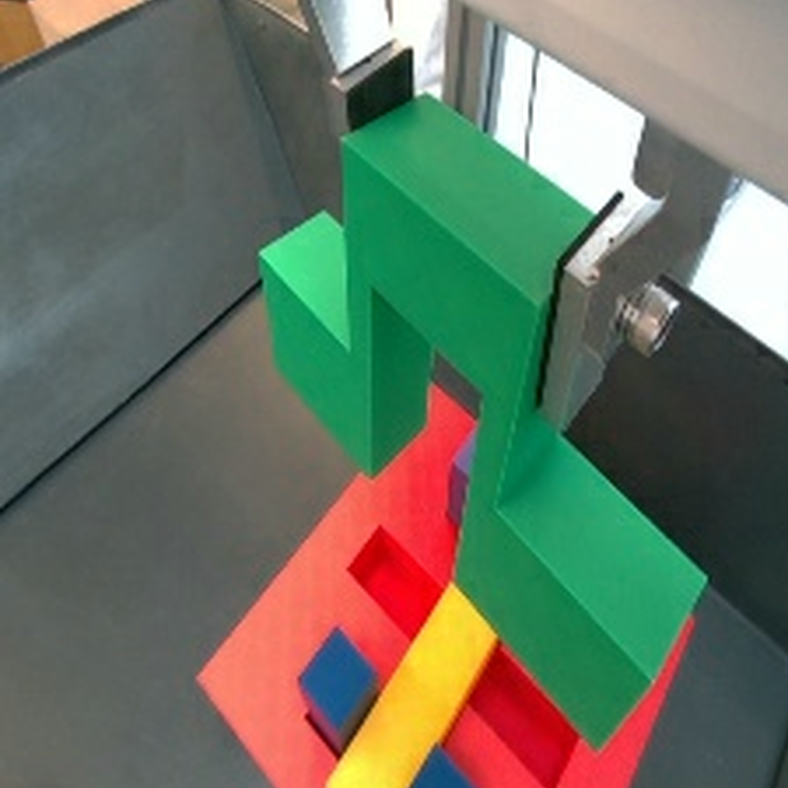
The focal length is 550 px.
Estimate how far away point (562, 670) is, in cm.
15.8
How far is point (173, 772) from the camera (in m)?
0.354
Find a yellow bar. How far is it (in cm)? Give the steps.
Location: (418, 709)
Opposite edges: (381, 701), (442, 736)
Apparent size = √((442 - 381)² + (736 - 701)²) = 70 px
Real size ≈ 3.6 cm
Distance = focal length × real size / apparent size = 550 × 3.6 / 70 = 28.3 cm
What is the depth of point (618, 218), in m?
0.111
